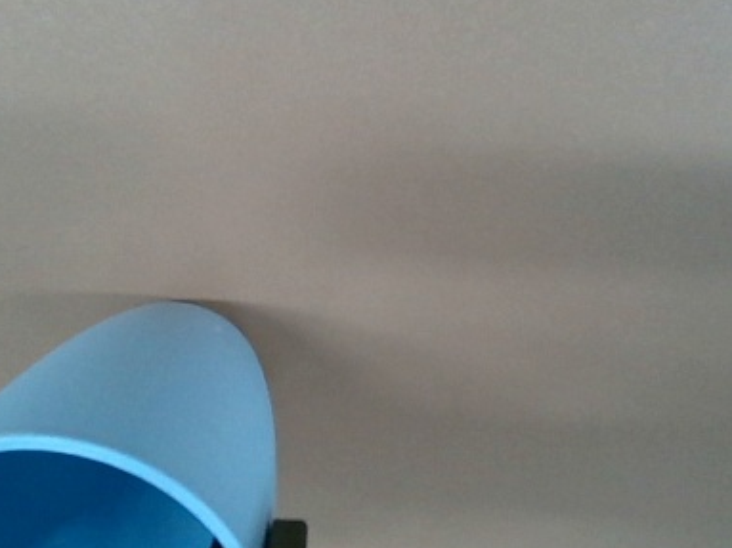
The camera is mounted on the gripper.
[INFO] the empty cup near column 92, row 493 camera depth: 19.3cm
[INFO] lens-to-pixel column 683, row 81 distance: 20.7cm
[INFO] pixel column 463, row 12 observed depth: 20.1cm
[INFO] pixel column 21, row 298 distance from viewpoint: 22.6cm
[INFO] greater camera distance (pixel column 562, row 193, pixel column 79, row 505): pixel column 562, row 193
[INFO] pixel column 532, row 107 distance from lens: 20.9cm
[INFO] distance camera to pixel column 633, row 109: 20.9cm
